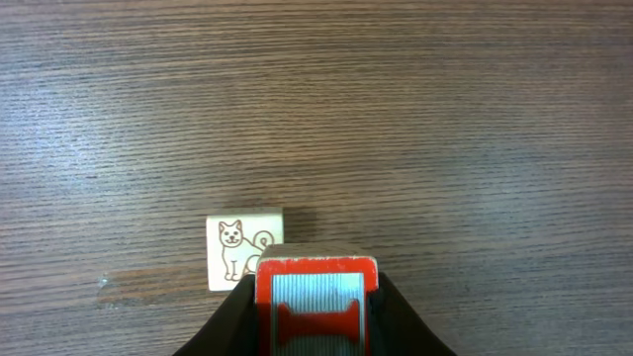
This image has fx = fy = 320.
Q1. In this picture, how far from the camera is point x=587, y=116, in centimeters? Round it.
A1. 18 centimeters

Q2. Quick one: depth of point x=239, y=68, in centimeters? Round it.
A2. 16 centimeters

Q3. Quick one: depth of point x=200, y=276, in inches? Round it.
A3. 6 inches

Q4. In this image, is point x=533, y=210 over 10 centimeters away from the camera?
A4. yep

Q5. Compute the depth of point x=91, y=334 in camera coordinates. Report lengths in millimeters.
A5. 152 millimeters

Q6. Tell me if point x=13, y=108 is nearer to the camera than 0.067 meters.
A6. nope

